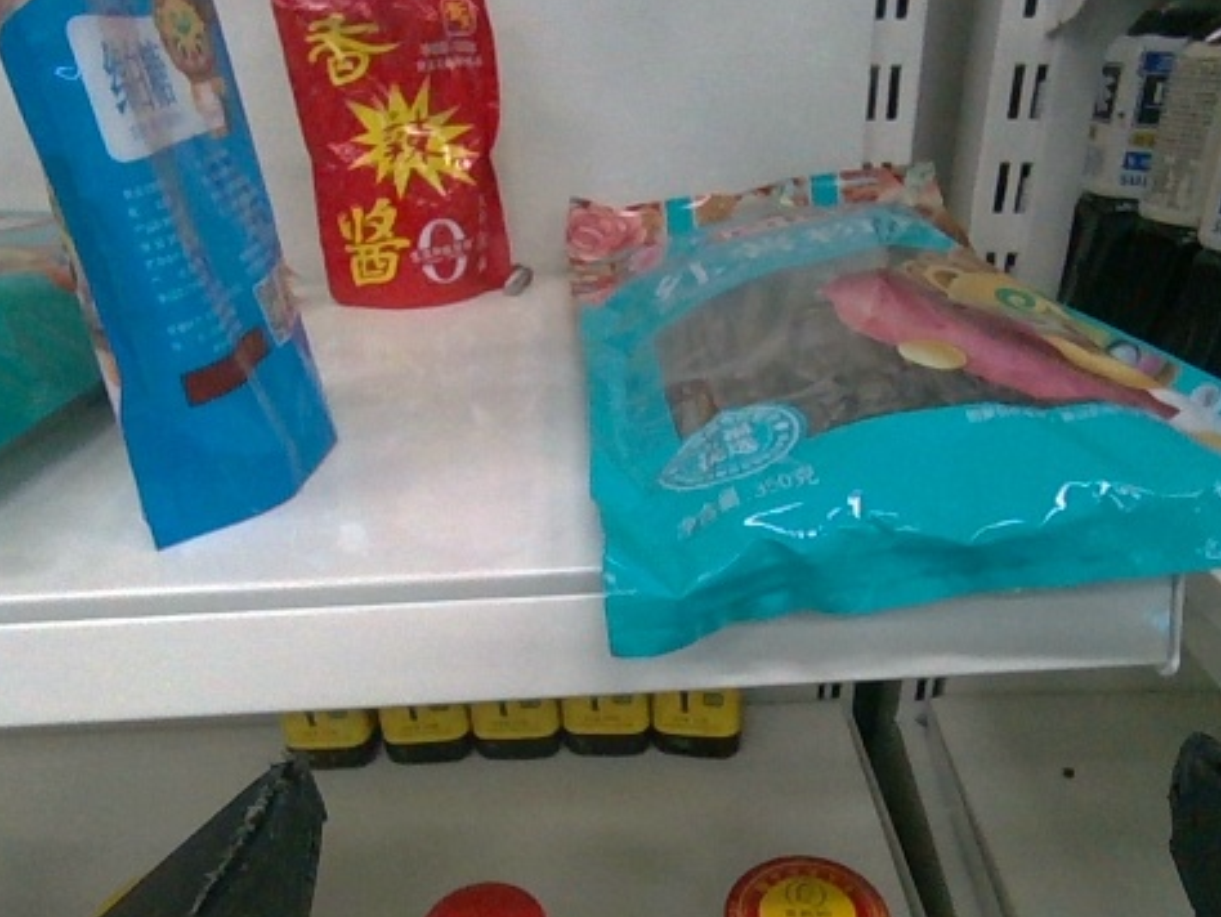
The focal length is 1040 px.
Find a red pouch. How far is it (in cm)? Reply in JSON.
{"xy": [392, 57], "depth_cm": 47.8}
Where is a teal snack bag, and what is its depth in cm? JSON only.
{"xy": [104, 29], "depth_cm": 25.6}
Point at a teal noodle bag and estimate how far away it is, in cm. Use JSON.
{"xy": [848, 423], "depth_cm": 28.0}
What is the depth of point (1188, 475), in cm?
25.8
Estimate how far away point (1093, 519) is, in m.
0.252
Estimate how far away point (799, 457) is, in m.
0.272
